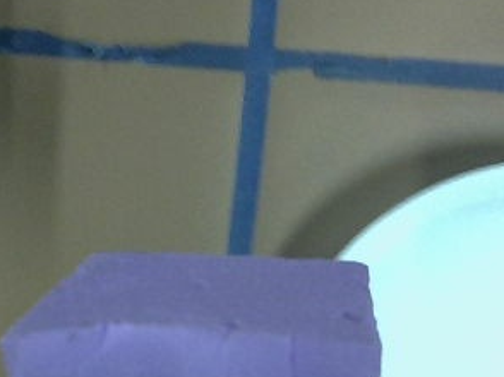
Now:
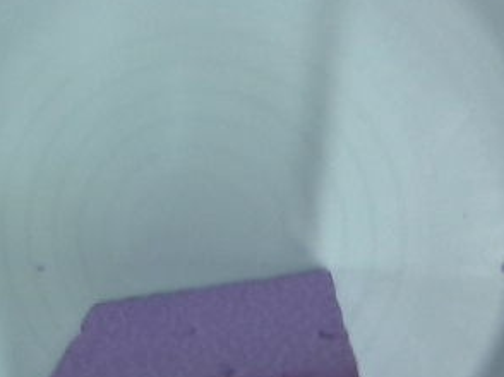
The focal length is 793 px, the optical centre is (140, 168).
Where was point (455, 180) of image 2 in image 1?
out of view
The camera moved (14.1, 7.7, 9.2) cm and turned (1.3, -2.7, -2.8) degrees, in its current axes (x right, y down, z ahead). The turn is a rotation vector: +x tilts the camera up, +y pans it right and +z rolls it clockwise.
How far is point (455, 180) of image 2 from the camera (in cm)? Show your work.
Match in image 1: out of view, so can't triangulate
Depth ~ 19.7 cm
